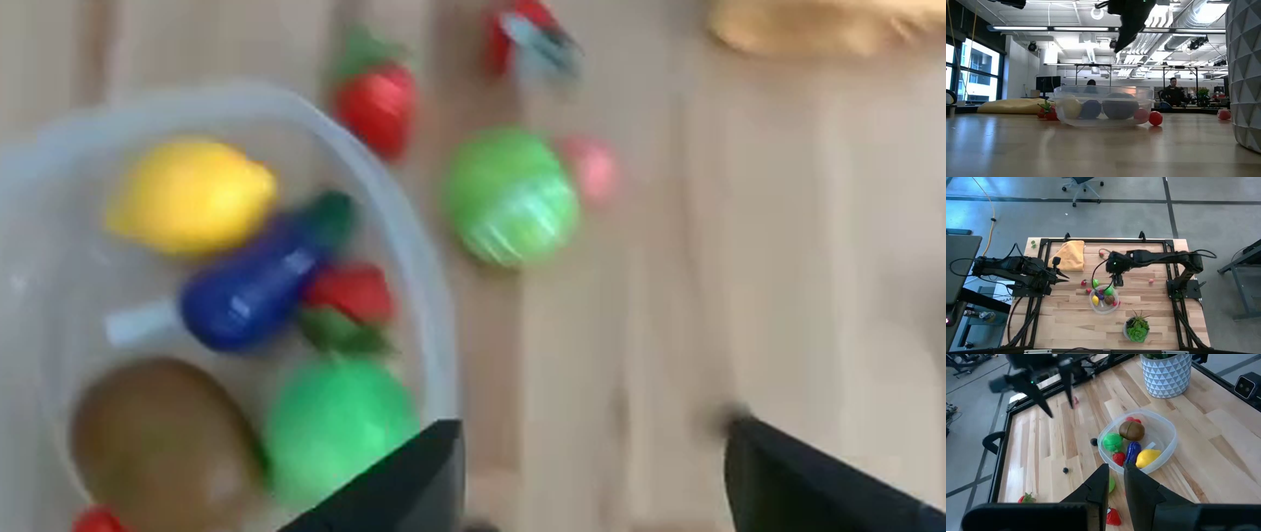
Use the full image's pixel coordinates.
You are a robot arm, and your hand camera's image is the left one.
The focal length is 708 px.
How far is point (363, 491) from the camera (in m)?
0.079
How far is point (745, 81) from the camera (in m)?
0.313
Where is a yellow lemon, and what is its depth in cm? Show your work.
Position in the image: (185, 194)
Edges: (168, 256), (217, 141)
Size in the image = sqrt((217 - 168)^2 + (256 - 141)^2) = 125 px
True size ≈ 4.4 cm
Depth = focal length * true size / size in the image = 708 * 4.4 / 125 = 24.9 cm
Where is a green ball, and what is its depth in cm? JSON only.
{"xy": [508, 194], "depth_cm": 25.4}
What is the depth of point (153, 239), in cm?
24.8
